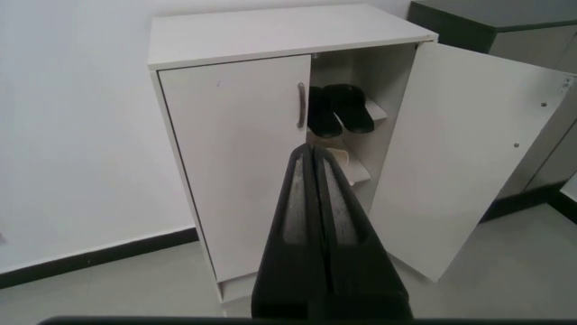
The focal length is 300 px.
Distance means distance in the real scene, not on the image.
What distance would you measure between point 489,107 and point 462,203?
0.23m

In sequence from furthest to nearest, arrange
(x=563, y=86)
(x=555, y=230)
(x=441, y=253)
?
(x=555, y=230)
(x=441, y=253)
(x=563, y=86)

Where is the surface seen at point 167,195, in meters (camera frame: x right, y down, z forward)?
(-0.371, 0.091, 0.909)

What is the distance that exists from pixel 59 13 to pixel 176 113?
361mm

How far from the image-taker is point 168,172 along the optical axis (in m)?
0.86

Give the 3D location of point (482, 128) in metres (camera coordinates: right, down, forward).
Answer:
(0.371, -0.071, 0.556)

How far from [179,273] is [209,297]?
5.32 inches

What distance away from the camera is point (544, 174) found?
3.726 ft

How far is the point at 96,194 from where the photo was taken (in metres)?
0.83

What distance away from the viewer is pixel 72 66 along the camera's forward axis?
2.047 ft

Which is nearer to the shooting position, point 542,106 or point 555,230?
point 542,106

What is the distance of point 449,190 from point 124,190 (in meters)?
0.86

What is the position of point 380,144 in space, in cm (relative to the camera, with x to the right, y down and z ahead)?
(24.6, -5.6, 78.3)

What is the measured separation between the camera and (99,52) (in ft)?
2.05

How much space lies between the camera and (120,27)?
2.001 feet

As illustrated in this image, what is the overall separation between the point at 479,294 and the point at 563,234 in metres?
0.52

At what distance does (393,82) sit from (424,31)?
0.14m

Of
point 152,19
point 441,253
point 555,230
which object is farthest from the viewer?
point 555,230

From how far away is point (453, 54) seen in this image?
523mm

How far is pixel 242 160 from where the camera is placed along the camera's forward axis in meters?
0.56

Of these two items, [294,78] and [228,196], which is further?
[228,196]

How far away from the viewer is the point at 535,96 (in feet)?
1.57

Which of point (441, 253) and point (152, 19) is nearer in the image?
point (152, 19)
